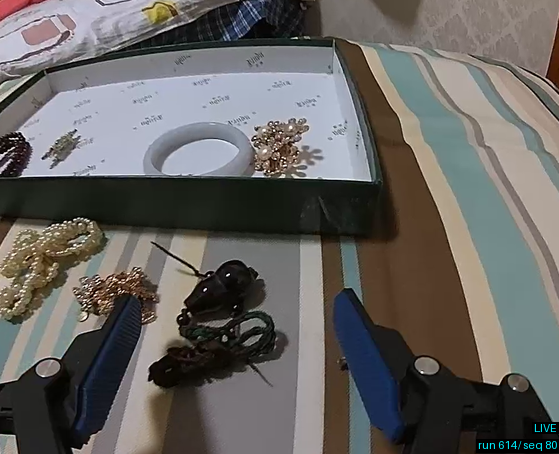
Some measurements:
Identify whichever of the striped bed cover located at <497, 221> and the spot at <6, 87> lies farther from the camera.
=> the spot at <6, 87>
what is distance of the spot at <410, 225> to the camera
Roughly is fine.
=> 17 cm
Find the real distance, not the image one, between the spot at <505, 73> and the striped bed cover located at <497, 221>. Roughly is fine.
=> 30 cm
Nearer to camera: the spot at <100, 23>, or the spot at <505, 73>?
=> the spot at <505, 73>
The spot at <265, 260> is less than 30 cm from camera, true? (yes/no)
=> yes
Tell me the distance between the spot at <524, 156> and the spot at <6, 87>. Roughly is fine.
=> 69 cm
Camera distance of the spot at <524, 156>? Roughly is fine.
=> 22 cm
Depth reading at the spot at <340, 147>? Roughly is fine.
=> 22 cm
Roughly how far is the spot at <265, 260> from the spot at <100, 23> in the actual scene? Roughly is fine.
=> 75 cm
